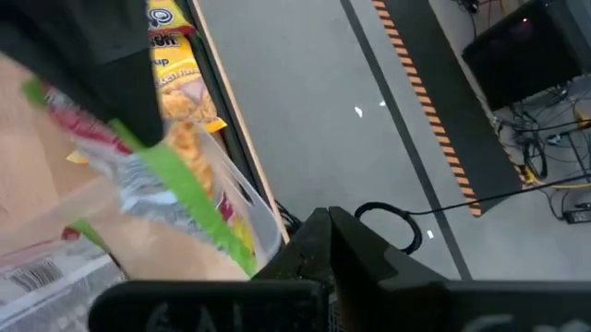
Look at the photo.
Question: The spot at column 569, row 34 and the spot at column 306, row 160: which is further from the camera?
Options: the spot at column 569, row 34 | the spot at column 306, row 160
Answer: the spot at column 569, row 34

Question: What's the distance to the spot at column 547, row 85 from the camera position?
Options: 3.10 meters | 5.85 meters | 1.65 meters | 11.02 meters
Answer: 1.65 meters

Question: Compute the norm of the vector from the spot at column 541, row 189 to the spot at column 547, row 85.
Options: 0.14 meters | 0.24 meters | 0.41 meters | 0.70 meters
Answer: 0.70 meters

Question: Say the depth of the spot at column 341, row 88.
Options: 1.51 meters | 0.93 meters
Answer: 1.51 meters

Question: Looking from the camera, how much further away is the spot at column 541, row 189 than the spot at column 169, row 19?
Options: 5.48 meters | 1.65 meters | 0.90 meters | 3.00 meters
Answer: 1.65 meters

